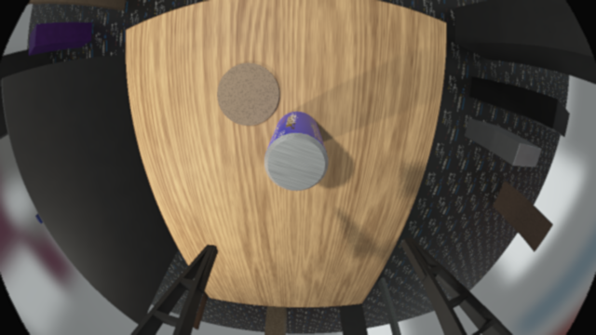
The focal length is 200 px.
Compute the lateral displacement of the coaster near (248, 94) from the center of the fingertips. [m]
Left: 0.078 m.
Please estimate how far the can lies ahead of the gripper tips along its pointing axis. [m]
Approximately 0.108 m.
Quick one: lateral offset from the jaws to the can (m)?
Left: 0.007 m.
